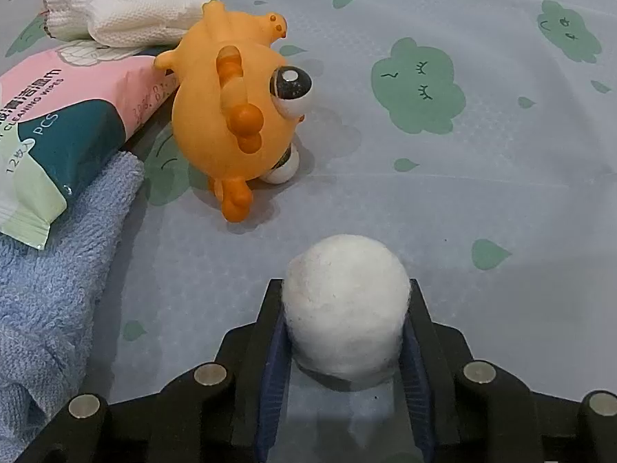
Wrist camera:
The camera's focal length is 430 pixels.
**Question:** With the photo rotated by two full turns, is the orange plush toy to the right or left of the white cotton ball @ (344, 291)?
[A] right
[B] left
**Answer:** B

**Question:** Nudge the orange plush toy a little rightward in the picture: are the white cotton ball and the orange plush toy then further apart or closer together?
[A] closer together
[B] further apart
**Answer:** A

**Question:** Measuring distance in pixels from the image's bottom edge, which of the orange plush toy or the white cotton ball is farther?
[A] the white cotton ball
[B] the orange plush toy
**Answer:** B

